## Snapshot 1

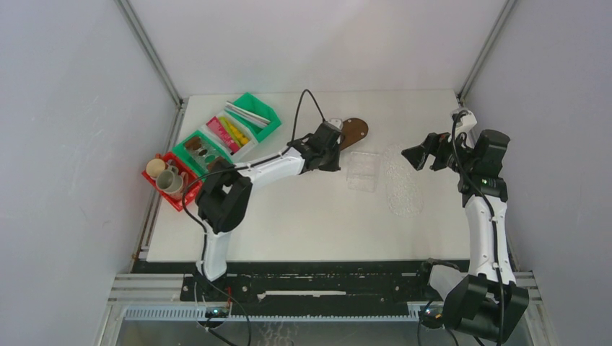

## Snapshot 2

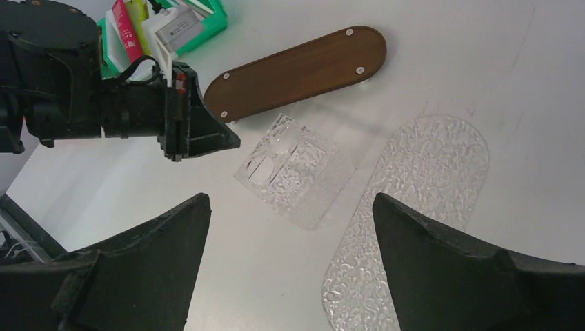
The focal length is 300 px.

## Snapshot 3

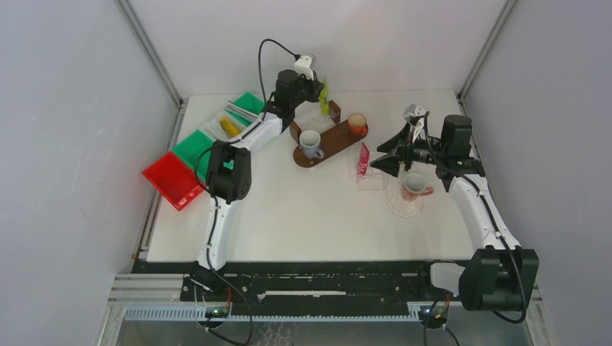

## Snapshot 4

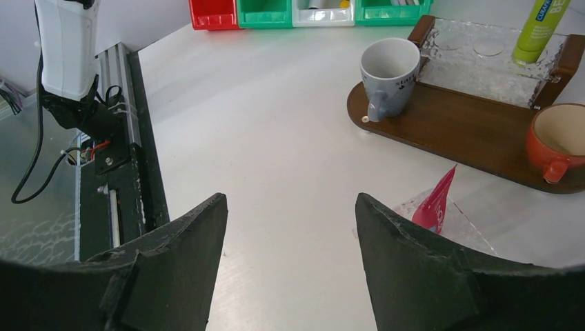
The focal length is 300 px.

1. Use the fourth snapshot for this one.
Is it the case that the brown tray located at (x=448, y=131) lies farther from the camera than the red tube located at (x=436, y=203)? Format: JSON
{"value": true}
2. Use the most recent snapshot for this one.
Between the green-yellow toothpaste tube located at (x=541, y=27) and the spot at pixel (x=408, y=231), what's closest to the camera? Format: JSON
{"value": "spot at pixel (x=408, y=231)"}
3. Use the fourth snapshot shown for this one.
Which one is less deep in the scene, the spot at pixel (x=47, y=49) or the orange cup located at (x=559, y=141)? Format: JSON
{"value": "orange cup located at (x=559, y=141)"}
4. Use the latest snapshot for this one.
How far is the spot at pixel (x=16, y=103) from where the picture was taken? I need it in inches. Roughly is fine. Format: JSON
{"value_in": 29}
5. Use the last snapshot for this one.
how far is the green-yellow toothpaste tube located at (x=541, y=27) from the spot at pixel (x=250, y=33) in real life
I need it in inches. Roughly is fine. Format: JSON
{"value_in": 20}
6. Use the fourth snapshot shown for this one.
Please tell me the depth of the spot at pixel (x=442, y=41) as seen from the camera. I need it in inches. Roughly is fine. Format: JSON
{"value_in": 16}
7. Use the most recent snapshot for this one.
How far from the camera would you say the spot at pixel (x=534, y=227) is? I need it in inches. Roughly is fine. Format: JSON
{"value_in": 13}
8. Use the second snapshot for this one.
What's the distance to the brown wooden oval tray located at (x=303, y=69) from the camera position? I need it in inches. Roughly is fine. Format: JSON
{"value_in": 18}
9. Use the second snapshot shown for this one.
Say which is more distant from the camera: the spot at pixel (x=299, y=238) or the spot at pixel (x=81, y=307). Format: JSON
{"value": "spot at pixel (x=299, y=238)"}
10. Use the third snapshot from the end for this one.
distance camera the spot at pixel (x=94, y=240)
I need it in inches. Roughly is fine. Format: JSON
{"value_in": 21}
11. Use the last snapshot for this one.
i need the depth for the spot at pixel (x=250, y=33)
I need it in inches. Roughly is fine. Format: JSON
{"value_in": 25}
